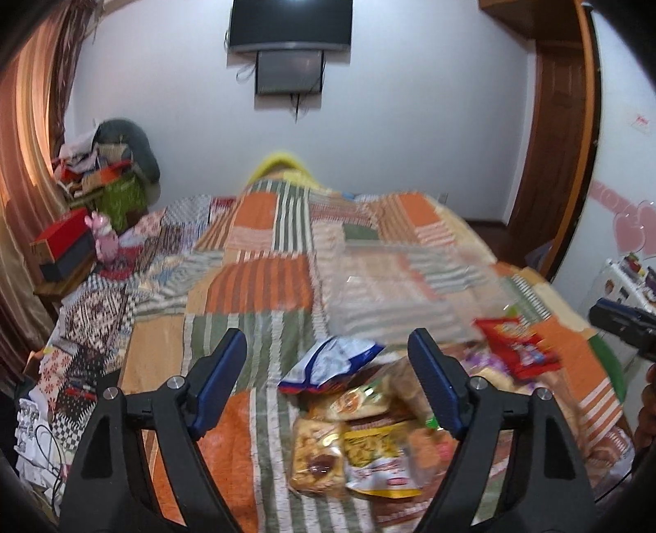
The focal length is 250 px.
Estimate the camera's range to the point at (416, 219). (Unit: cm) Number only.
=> 76.7
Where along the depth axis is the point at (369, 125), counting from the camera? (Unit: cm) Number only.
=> 147.5
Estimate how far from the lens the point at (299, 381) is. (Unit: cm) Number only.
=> 24.3
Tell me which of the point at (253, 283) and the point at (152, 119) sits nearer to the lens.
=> point at (253, 283)
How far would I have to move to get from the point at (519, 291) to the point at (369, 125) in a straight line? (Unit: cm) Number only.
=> 146.6
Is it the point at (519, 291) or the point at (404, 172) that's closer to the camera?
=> point at (519, 291)
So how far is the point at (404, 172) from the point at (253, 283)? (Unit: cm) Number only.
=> 164.8
